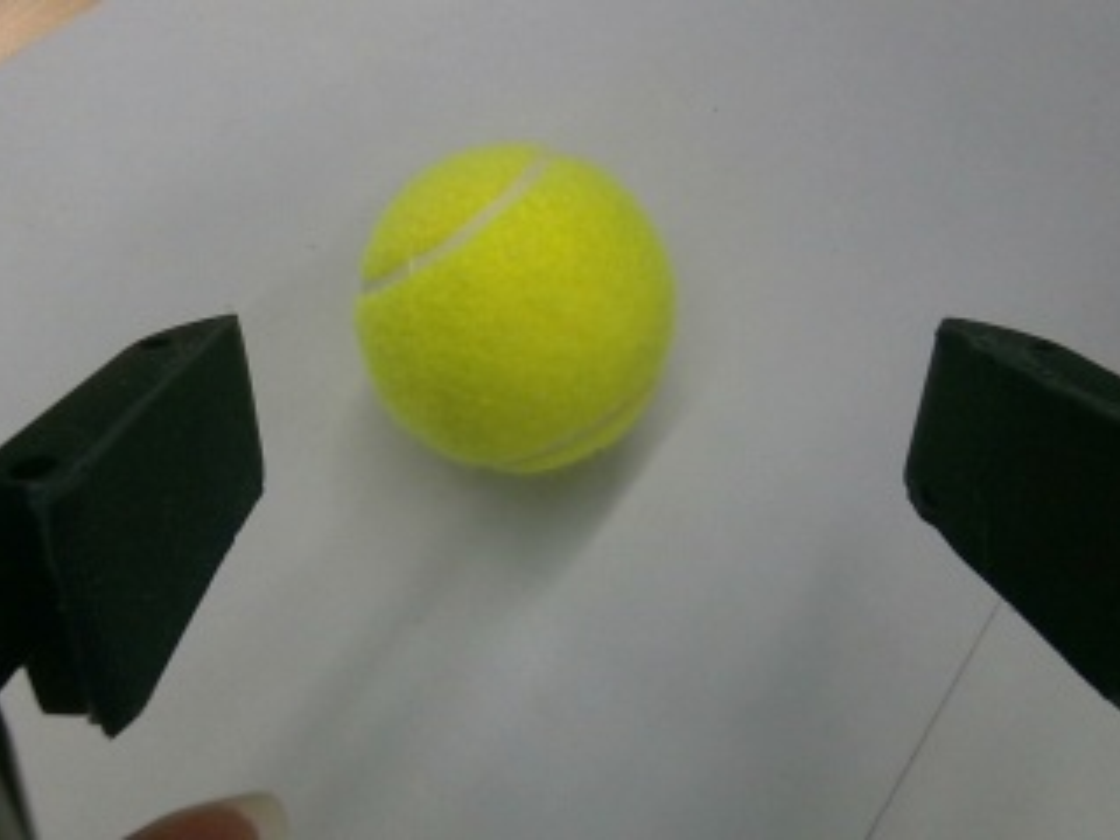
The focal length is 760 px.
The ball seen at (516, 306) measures 60 mm across.
